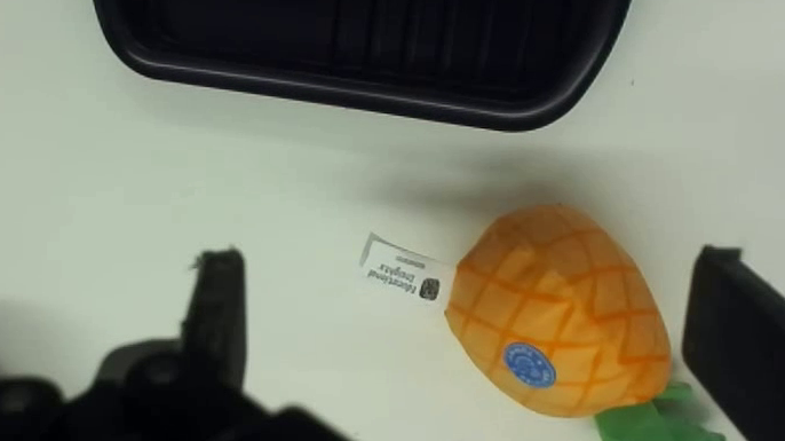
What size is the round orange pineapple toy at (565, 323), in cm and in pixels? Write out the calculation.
Actual span ≈ 9.4 cm
Edge pixels: (481, 239), (643, 401)
Span in the image = √((643 − 481)² + (401 − 239)²) = 229 px
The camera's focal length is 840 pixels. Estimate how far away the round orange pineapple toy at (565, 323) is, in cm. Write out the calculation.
Depth = focal length × actual span / span in the image = 840 × 9.4 / 229 = 34.5 cm
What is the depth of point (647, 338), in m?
0.338
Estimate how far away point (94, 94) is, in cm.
46.2
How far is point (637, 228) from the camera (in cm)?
40.7
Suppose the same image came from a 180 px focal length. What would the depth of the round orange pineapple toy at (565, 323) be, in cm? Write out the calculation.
Depth = focal length × actual span / span in the image = 180 × 9.4 / 229 = 7.4 cm
